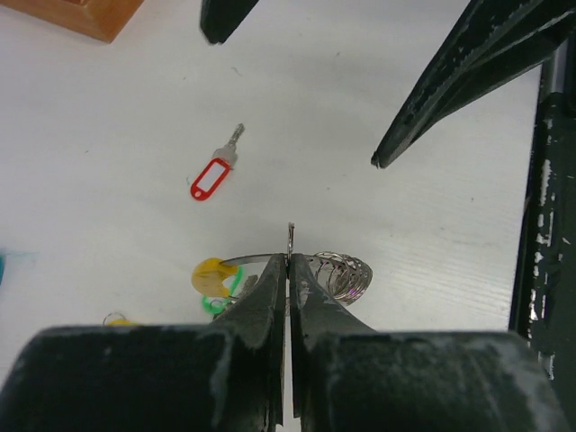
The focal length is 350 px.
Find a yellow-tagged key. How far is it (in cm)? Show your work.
Location: (209, 274)
Endpoints: (207, 295), (219, 258)
Size in pixels = sqrt((219 - 207)^2 + (295 - 258)^2) = 39 px
Real size ≈ 3.3 cm
Depth = focal length * real size / size in pixels = 350 * 3.3 / 39 = 29.6 cm
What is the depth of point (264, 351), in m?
0.041
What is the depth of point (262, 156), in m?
0.345
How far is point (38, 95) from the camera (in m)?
0.393
